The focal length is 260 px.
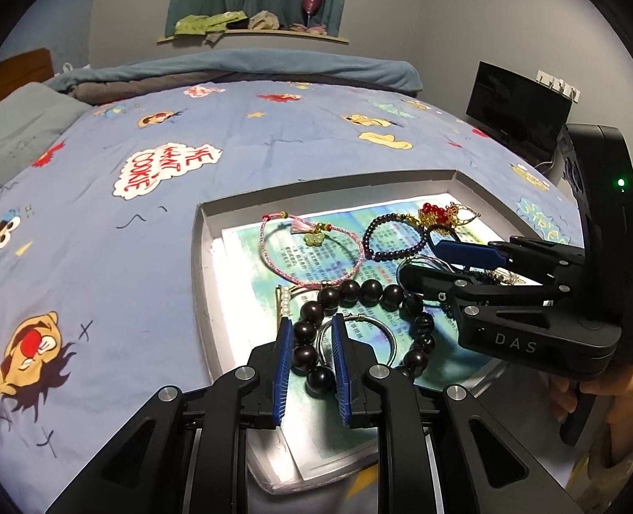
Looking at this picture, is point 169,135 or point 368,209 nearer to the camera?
point 368,209

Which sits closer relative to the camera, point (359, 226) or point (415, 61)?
point (359, 226)

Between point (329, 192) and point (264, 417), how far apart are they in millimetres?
193

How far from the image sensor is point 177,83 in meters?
0.718

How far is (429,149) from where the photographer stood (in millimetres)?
429

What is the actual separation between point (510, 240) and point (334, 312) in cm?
15.6

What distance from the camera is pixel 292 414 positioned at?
0.108 metres

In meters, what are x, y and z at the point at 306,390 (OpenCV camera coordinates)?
(-0.005, 0.068, 0.118)

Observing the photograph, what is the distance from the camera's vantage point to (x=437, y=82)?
5.347ft

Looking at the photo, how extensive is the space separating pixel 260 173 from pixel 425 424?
0.927 feet

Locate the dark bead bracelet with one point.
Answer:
[371, 289]

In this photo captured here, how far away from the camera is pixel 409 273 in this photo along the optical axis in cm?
15.7

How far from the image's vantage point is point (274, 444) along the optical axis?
9.5 centimetres

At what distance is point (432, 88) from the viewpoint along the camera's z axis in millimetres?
1703

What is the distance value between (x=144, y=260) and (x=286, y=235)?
0.391 ft

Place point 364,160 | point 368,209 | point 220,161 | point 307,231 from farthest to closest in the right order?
point 364,160, point 220,161, point 368,209, point 307,231

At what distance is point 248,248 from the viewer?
0.191 metres

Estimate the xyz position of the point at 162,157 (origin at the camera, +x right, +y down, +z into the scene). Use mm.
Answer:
(-219, -143, 295)
